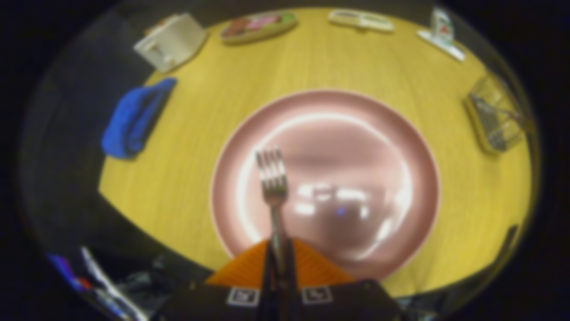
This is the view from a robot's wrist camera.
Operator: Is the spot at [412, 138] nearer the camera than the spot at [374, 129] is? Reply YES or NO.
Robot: YES.
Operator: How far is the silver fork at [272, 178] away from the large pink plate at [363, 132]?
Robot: 4.0 in.
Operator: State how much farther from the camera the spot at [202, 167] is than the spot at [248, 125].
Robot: 1.1 in.
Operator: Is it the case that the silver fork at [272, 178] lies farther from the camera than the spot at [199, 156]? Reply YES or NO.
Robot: NO.
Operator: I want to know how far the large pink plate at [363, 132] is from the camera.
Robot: 6.1 in.
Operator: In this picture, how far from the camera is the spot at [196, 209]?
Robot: 6.8 in.
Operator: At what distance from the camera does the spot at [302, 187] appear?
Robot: 6.0 in.
